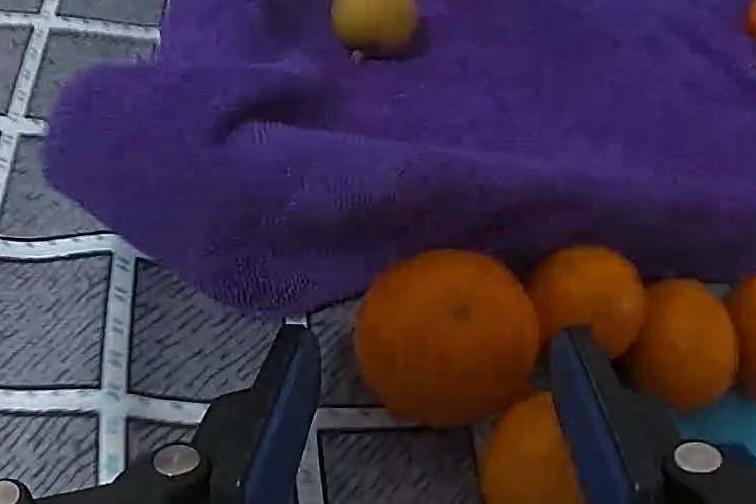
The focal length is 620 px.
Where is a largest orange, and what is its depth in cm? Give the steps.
Pixel: (451, 336)
Endpoints: (354, 347), (540, 330)
Span in pixels = √((540 − 354)² + (347 − 330)²) = 187 px
Physical span ≈ 4.0 cm
Distance from the camera = focal length × physical span ÷ span in pixels = 620 × 4.0 ÷ 187 = 13.3 cm
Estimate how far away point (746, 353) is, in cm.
14.9
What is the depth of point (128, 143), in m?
0.107
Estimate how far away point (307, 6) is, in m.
0.193
